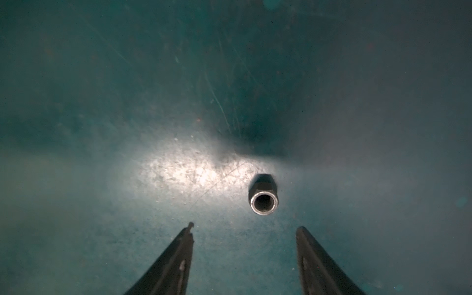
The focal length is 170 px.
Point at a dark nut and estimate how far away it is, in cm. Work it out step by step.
Position in the image: (263, 194)
Edges: (248, 198), (277, 198)
Size in pixels = 277 - 248 = 29 px
True size ≈ 2.2 cm
Distance = focal length * true size / size in pixels = 170 * 2.2 / 29 = 12.9 cm
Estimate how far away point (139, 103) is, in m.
0.115
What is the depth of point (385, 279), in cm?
16.8
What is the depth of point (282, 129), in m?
0.121
